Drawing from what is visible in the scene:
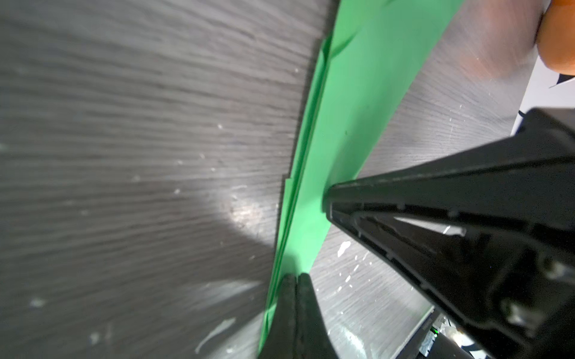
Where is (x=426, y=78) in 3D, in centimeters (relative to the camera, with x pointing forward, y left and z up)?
(12.8, -8.4, 5.6)

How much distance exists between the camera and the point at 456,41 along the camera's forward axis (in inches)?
5.63

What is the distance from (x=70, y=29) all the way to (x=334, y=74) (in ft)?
0.237

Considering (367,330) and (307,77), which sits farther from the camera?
(367,330)

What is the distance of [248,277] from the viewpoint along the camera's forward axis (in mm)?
81

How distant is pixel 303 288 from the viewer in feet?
0.264

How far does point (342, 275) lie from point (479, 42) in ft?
0.697

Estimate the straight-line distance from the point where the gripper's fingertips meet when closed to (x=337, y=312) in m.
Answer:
0.065

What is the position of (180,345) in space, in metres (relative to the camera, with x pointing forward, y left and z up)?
(0.070, 0.040, -0.057)

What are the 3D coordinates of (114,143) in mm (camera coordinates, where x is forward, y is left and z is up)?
(47, 42, 6)

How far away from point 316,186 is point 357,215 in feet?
0.067

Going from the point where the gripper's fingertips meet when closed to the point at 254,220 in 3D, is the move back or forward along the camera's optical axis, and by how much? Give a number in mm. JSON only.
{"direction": "back", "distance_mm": 18}

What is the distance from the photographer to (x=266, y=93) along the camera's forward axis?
0.217 ft

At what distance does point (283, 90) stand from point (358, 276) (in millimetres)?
131

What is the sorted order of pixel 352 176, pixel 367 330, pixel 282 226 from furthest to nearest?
pixel 367 330
pixel 352 176
pixel 282 226

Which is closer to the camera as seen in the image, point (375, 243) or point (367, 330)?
point (375, 243)

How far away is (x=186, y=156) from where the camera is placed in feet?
0.185

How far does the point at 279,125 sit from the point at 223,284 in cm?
5.9

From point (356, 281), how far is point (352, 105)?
115mm

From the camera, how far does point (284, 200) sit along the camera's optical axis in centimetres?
8.2

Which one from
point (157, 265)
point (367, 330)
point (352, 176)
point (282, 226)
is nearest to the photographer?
point (157, 265)

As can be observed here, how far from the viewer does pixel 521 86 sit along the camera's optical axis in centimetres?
35.8

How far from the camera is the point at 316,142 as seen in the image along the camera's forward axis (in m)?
0.083

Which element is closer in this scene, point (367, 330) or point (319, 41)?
point (319, 41)

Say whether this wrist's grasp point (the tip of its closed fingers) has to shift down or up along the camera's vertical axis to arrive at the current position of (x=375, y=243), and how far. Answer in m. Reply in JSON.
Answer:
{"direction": "up", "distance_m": 0.022}

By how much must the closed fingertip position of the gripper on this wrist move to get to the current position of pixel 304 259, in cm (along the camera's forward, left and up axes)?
(0.4, -0.6, 1.1)

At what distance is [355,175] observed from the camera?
106 mm
